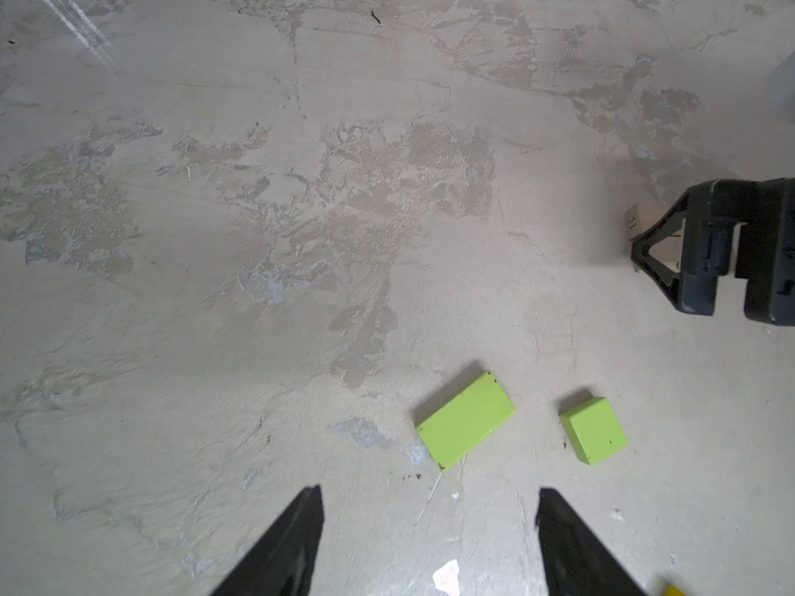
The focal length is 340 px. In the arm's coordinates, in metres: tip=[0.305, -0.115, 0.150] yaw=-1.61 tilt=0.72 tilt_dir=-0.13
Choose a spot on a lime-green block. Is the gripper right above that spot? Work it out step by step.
Lime-green block: at (478, 410)
Where the gripper would land: (411, 418)
Offset right in the image: about 0.043 m
Offset up in the image: about 0.005 m
Image right, in the arm's axes = (cos(yaw), sin(yaw)) = (cos(-1.61), sin(-1.61)) = (-0.039, -0.999)
Image up, in the arm's axes = (-sin(yaw), cos(yaw)) = (0.999, -0.039)
Move = offset right * image right + offset up * image up = 0.043 * (-0.039, -0.999) + 0.005 * (0.999, -0.039) = (0.003, -0.043) m
Goal = tip + move = (0.305, -0.115) + (0.003, -0.043) = (0.308, -0.158) m
Distance to move = sqrt(0.003^2 + (-0.043)^2) = 0.043 m
Lined up (within 0.02 m)? 0.043 >= 0.02, so no
